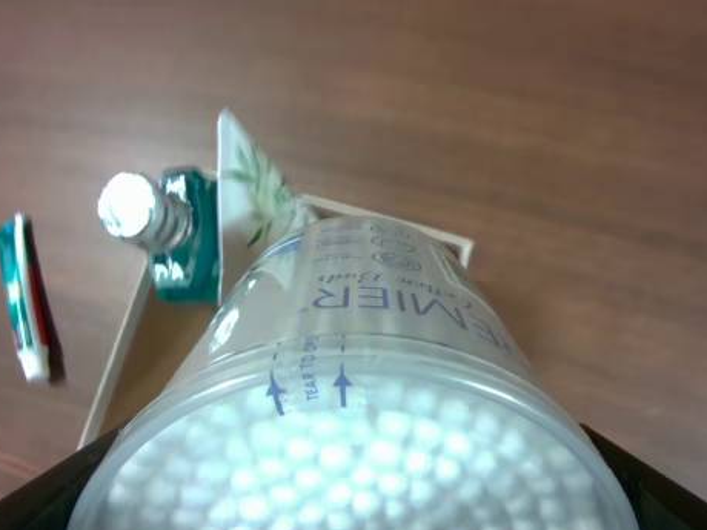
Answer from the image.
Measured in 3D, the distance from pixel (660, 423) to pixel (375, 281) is 33.6 cm.
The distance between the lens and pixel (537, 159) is 38.3 cm.
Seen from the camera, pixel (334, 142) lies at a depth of 41.2 cm.
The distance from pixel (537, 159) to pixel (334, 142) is 16.2 cm.
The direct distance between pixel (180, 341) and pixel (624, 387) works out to 31.7 cm.
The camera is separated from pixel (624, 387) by 34.3 cm.
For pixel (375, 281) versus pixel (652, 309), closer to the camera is pixel (375, 281).
